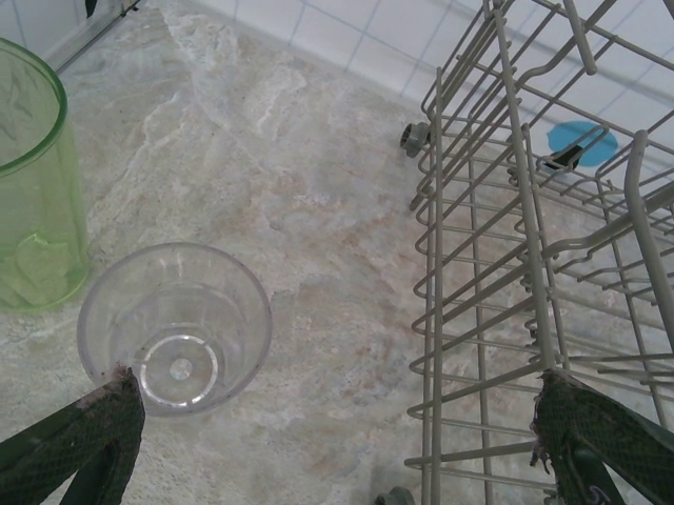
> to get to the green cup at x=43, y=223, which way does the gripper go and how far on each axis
Left 5.2 inches, then up 0.1 inches, then forward 3.8 inches.
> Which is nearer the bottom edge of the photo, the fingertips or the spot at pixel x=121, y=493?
The spot at pixel x=121, y=493.
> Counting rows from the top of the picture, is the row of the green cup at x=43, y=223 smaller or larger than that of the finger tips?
Smaller.
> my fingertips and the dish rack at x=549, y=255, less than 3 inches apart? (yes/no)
No.
